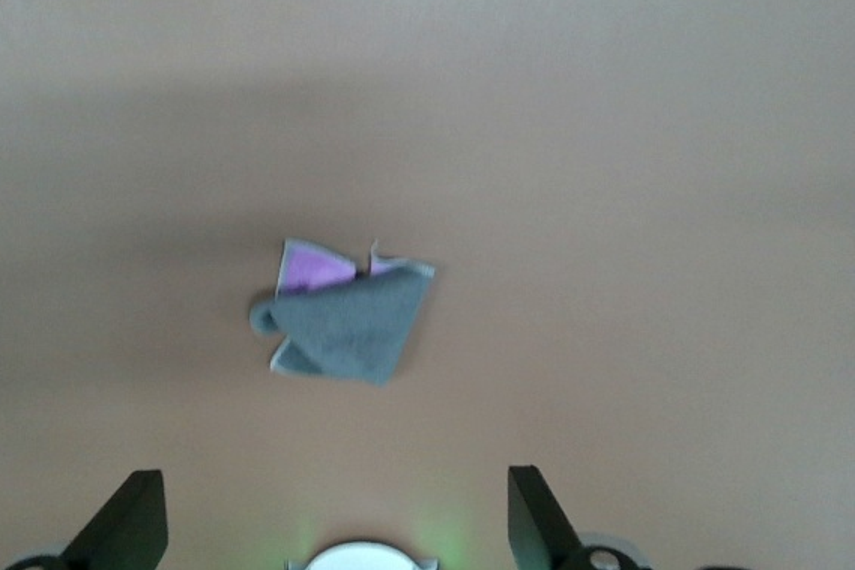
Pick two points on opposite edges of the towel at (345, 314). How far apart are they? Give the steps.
True span ≈ 13.3 cm
Endpoints: (275, 292), (408, 335)
Span in pixels = √((408 − 275)² + (335 − 292)²) = 140 px
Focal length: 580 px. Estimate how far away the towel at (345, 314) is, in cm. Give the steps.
Distance = focal length × true span / span in pixels = 580 × 13.3 / 140 = 55.1 cm
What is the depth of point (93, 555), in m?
0.113
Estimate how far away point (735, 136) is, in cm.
49.9
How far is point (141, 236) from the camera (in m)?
0.538
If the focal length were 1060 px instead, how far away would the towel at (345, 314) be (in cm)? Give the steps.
Distance = focal length × true span / span in pixels = 1060 × 13.3 / 140 = 100.7 cm
